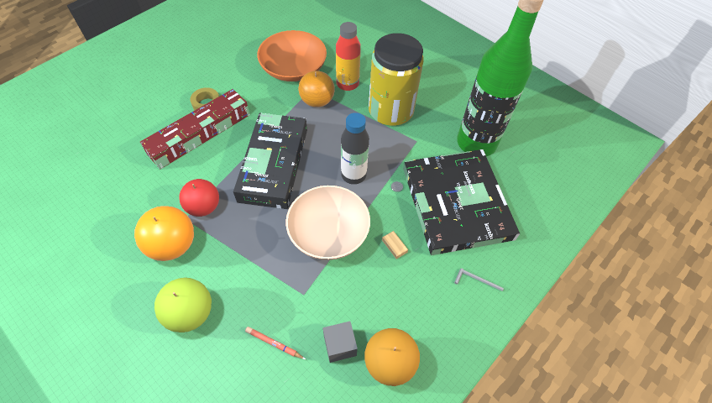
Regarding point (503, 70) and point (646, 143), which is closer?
point (503, 70)

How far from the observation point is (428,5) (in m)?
1.080

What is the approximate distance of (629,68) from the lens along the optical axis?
0.845 metres

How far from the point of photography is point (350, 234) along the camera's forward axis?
753 mm

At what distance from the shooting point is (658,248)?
1783 mm

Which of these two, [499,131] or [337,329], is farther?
[499,131]

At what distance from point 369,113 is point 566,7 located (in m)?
0.407

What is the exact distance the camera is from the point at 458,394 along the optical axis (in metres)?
0.634

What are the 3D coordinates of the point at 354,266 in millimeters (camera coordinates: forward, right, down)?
(730, -2, 101)

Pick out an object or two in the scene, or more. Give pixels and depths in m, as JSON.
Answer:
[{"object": "bottle", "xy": [499, 83], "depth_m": 0.701}, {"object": "box", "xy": [459, 201], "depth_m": 0.769}, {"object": "bowl", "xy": [327, 222], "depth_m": 0.764}]

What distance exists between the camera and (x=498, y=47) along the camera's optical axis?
68.2cm

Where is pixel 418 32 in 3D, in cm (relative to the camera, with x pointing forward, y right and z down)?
(102.9, 13.8, -37.2)

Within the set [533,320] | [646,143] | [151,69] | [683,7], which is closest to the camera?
[683,7]

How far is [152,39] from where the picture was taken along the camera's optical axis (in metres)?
0.996

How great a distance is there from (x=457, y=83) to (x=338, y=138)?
11.03 inches

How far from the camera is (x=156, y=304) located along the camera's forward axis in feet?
2.069

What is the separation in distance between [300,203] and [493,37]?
0.587m

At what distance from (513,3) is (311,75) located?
0.431 meters
